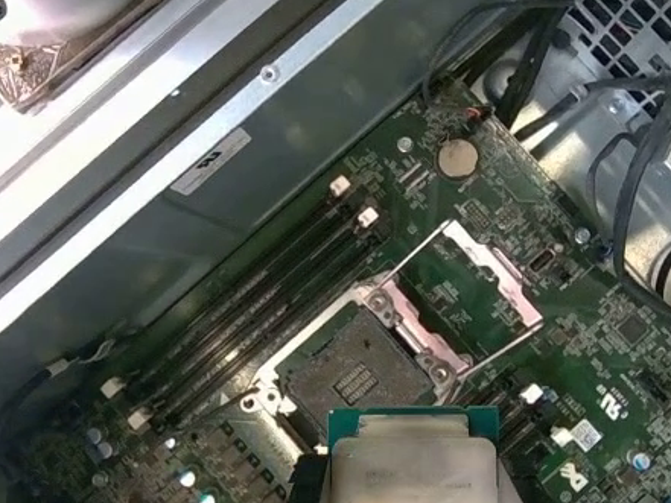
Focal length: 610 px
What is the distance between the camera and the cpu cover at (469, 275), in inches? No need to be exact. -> 12 inches
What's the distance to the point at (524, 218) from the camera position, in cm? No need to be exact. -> 30 centimeters
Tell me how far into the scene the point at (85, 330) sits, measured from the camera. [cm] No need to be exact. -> 27 centimeters
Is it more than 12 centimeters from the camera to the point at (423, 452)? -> yes
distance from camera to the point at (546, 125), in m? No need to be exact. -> 0.32 meters
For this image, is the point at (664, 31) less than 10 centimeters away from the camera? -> no
